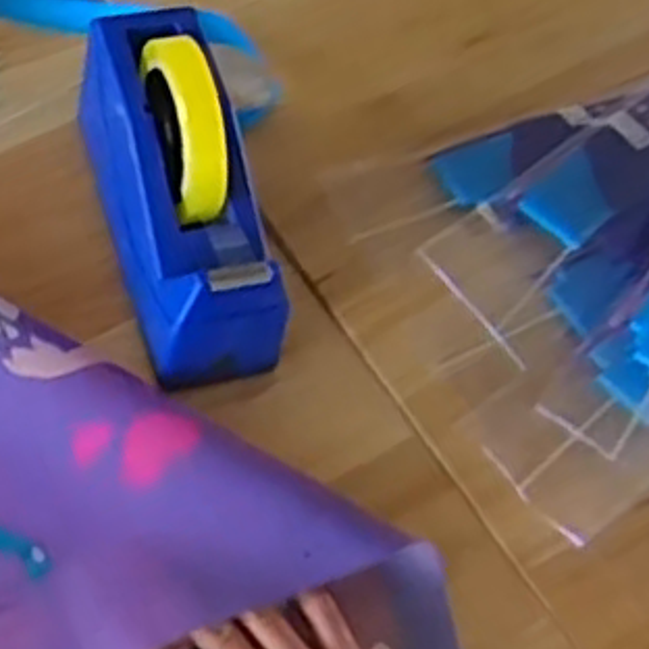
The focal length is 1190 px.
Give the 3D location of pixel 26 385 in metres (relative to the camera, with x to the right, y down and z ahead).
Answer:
(-0.158, 0.033, 0.626)

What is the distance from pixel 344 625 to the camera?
2.011 ft

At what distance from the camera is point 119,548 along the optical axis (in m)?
0.61

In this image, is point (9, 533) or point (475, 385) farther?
point (475, 385)

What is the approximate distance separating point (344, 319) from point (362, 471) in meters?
0.09

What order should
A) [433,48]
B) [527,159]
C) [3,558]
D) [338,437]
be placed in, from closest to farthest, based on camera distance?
[3,558] < [338,437] < [527,159] < [433,48]

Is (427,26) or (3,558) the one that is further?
(427,26)

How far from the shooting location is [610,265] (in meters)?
0.76

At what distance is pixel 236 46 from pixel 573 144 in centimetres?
23.3

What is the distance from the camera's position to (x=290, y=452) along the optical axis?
687 mm

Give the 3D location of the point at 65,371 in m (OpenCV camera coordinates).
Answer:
(-0.138, 0.025, 0.631)

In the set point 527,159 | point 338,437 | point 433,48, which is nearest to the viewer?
point 338,437

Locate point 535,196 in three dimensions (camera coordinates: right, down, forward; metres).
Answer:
(0.133, -0.082, 0.773)

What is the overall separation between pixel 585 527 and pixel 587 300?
0.479ft

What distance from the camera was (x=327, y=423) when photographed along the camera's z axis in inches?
27.28

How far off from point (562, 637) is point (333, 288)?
22.7cm

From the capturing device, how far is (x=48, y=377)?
0.63m

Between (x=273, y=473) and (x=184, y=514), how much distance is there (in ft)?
0.17

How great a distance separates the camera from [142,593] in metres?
0.61

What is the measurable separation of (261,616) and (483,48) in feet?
1.64

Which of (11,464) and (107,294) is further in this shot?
(107,294)

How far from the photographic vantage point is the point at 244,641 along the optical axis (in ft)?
1.95

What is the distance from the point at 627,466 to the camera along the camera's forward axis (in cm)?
68.2
